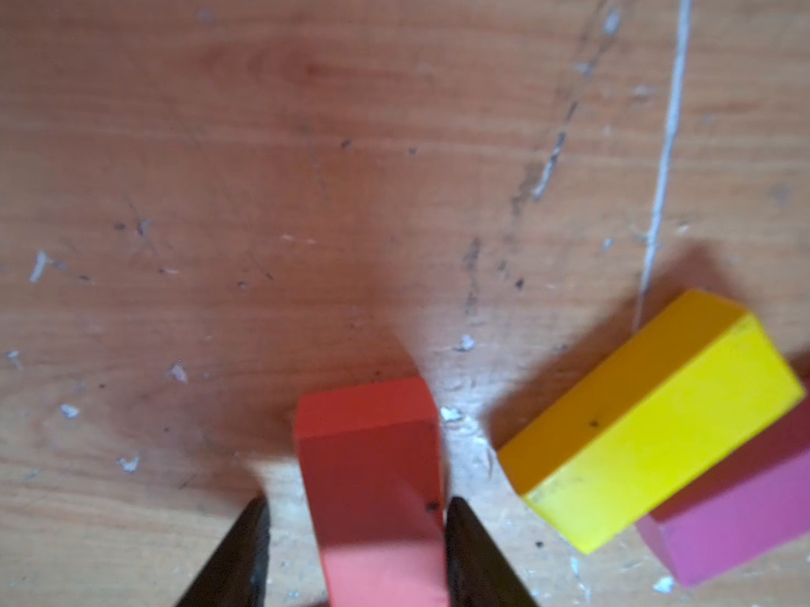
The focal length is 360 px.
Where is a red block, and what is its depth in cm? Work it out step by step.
Location: (367, 431)
Endpoints: (312, 518), (443, 498)
Size in pixels = sqrt((443 - 312)**2 + (518 - 498)**2) = 133 px
Physical size ~ 2.8 cm
Distance from the camera = focal length * physical size / size in pixels = 360 * 2.8 / 133 = 7.6 cm
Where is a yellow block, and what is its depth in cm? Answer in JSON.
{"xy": [697, 384], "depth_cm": 7.3}
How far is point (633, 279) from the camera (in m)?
0.080
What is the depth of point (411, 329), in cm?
8.0
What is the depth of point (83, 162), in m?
0.066
